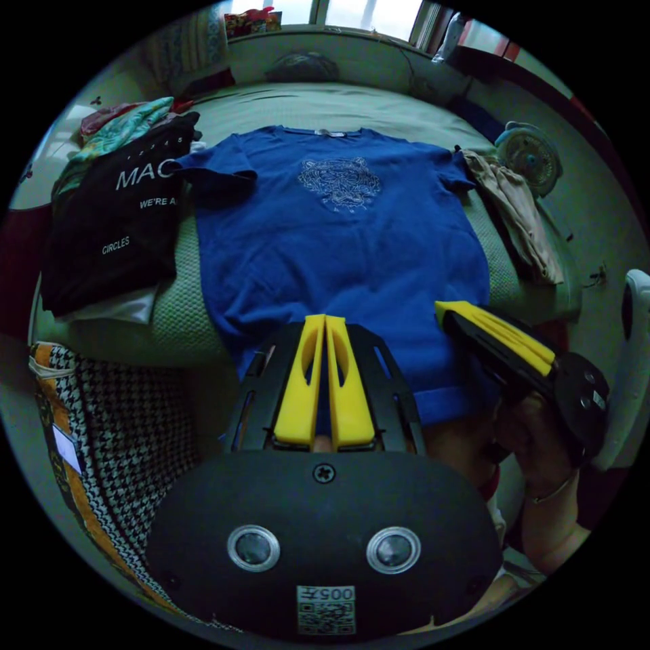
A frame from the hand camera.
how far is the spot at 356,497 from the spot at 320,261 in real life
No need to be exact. 9 in.
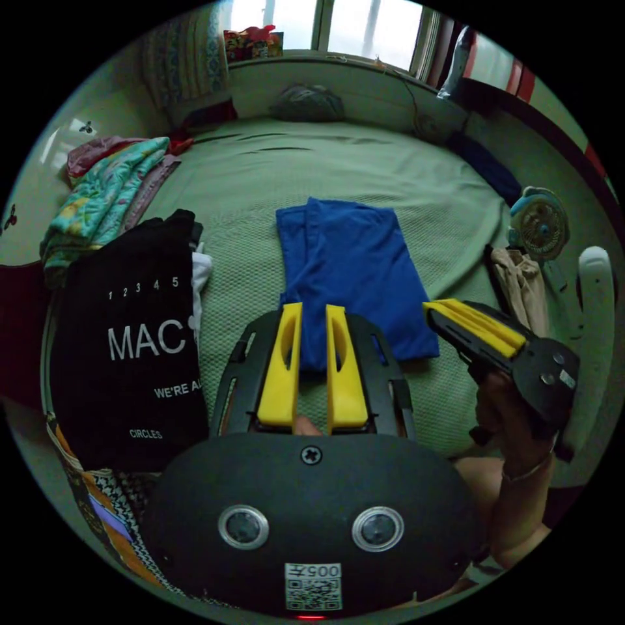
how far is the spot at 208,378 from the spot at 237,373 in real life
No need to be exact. 8 in.
